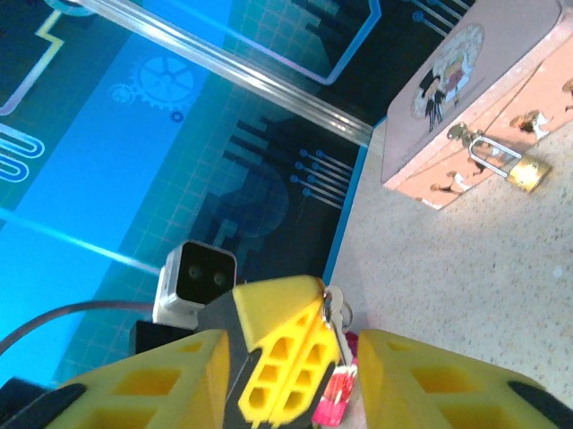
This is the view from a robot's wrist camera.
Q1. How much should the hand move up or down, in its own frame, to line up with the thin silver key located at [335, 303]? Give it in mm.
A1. down 25

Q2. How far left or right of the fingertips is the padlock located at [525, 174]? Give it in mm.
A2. right 222

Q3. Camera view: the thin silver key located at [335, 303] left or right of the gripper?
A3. right

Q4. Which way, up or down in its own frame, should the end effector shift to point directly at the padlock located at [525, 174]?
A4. down

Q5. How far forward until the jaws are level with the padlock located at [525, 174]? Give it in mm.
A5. 244

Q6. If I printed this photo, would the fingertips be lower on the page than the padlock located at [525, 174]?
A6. yes

